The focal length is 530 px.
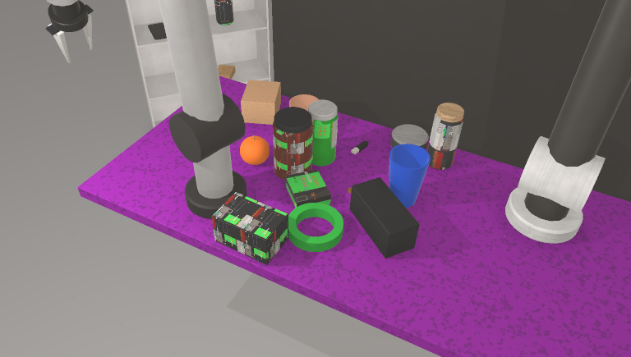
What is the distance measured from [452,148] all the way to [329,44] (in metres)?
0.630

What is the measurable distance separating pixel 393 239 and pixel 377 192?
0.359 ft

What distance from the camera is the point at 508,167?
1.209 m

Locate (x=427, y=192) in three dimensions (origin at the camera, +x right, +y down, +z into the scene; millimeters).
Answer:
(239, 30, 1141)

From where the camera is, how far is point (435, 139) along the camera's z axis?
114.9 cm

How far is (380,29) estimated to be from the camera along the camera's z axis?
1510 millimetres

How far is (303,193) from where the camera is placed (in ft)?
3.562

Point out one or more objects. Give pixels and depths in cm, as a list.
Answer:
- jar [445,135]: 112.8 cm
- cup [405,177]: 103.7 cm
- box [251,227]: 95.7 cm

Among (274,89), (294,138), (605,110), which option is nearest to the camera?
(605,110)

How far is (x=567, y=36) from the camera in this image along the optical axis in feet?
4.235

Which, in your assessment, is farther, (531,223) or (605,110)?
(531,223)

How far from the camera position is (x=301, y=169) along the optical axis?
1.131 metres

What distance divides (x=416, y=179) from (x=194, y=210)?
1.452 feet

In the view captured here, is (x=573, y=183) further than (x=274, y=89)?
No

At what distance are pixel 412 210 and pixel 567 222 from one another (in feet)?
0.963

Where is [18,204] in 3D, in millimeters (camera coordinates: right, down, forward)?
(-1307, 116, 2340)

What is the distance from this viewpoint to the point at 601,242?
1.045 m

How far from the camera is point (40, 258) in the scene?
211.9cm
